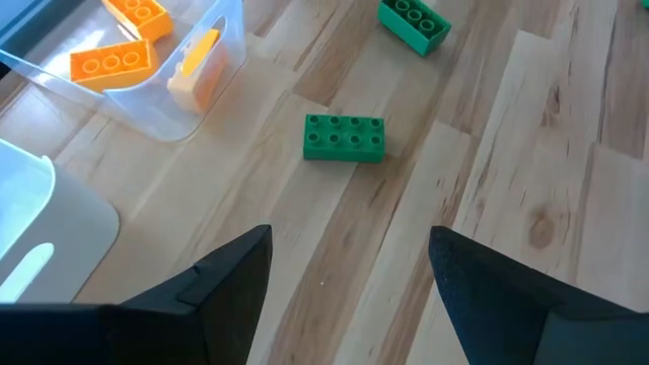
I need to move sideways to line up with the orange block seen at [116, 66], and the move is 18.6 cm left.
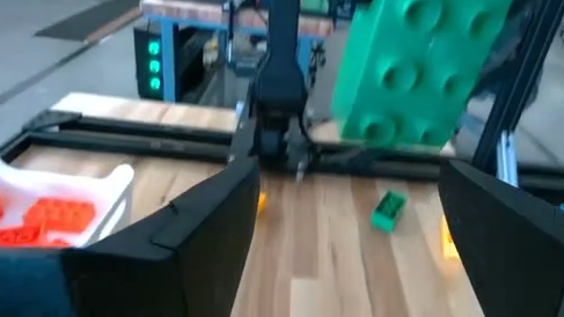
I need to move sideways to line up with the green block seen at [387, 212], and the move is 8.0 cm right.
